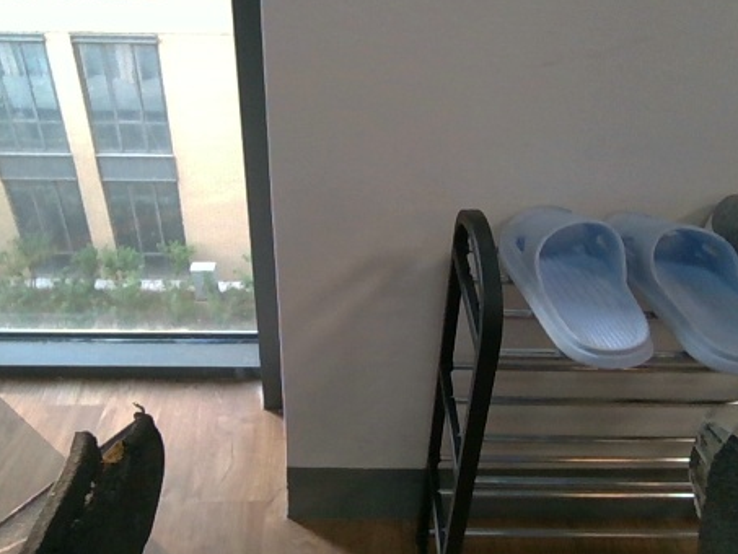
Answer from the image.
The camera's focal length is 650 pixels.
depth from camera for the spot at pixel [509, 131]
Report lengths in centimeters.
61.6cm.
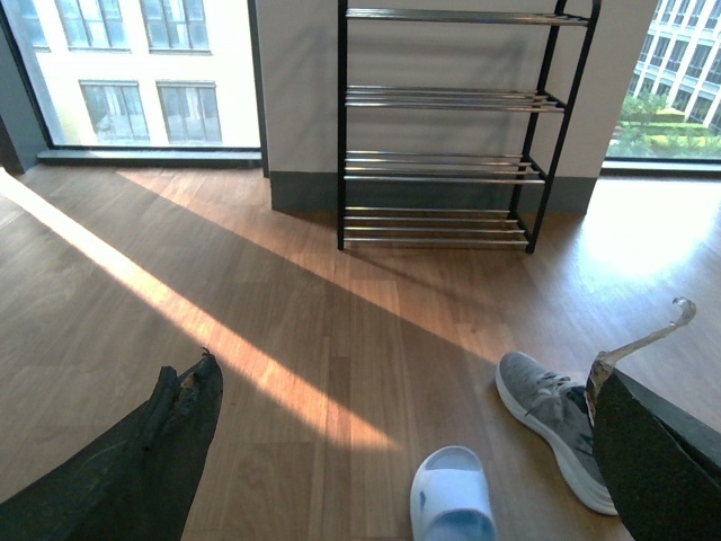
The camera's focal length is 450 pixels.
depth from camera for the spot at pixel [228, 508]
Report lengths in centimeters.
57.2cm.
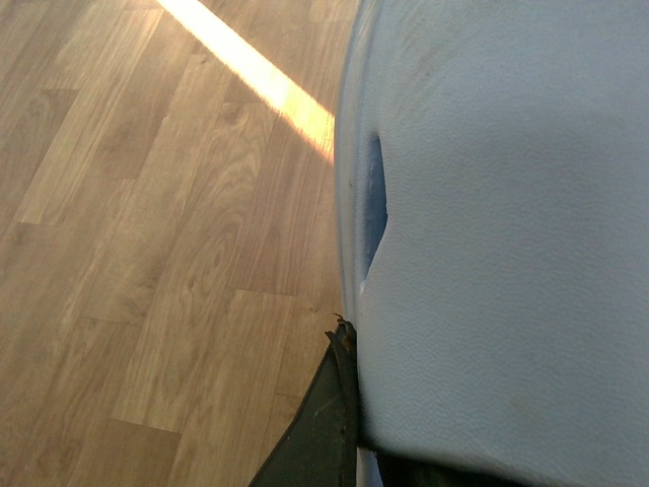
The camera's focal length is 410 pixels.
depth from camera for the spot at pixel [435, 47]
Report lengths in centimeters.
7.2cm.
